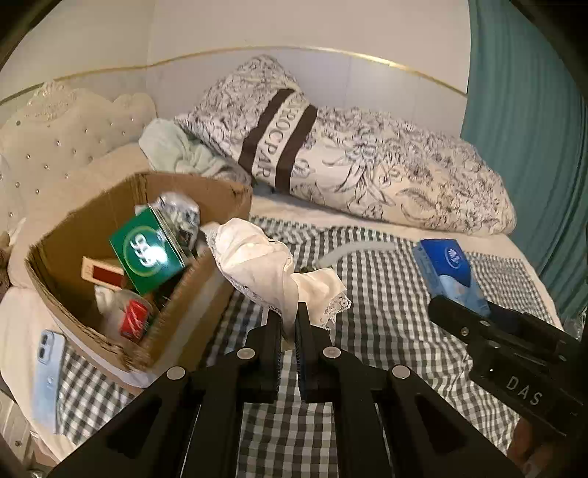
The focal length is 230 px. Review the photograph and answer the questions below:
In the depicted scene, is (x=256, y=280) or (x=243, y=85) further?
(x=243, y=85)

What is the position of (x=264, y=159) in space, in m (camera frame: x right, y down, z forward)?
(-0.049, -0.212, 0.488)

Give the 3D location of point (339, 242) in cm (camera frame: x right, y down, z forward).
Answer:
(11.2, -2.0, 47.0)

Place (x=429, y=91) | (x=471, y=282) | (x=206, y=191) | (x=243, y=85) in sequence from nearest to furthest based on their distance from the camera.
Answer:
(x=471, y=282) < (x=206, y=191) < (x=243, y=85) < (x=429, y=91)

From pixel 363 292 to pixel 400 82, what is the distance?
118.5cm

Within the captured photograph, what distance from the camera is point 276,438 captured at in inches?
6.98

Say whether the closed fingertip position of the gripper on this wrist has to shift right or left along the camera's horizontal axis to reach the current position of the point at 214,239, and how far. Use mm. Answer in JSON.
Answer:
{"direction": "left", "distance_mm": 40}

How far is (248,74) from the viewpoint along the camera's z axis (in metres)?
0.634

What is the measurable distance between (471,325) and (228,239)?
14.7 centimetres

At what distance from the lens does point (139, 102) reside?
986 millimetres

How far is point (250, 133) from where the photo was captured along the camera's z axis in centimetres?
48.0

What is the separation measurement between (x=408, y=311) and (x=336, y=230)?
0.784 ft

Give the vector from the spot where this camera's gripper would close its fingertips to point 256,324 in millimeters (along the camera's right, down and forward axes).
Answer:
(-41, 65, 171)

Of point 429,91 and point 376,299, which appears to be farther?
point 429,91

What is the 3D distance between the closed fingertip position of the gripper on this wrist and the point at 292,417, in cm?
16.2

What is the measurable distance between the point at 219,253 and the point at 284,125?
1.530 ft

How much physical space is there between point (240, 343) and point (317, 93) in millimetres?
1221

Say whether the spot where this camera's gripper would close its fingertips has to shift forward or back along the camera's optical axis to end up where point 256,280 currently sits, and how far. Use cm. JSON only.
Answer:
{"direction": "back", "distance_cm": 2.0}

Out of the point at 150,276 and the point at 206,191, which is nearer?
the point at 150,276

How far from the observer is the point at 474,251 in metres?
0.460

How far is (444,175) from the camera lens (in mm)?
539

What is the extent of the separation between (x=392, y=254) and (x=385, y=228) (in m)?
0.114

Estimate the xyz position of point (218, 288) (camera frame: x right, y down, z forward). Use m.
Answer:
(-0.074, 0.039, 0.239)

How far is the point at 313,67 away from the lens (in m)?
0.897

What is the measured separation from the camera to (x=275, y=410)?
20.7cm

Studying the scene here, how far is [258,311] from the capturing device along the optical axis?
1.049 feet

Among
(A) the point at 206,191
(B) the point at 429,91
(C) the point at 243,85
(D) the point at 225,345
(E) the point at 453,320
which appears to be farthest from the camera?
(B) the point at 429,91
